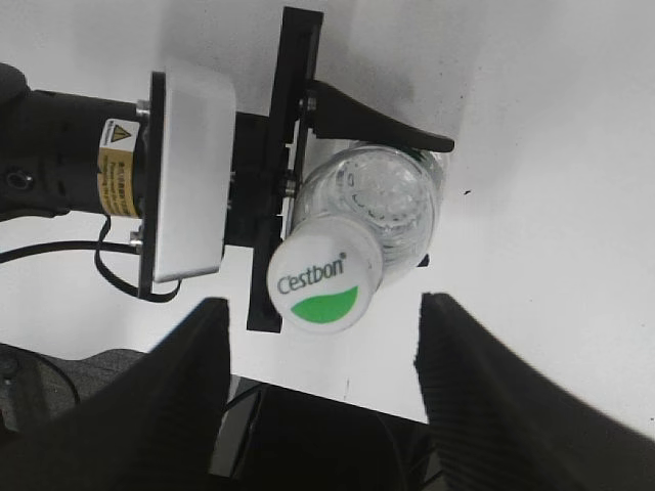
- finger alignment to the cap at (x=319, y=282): Left: 0.1cm, then up: 0.0cm.
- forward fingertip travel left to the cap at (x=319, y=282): 2.3cm.
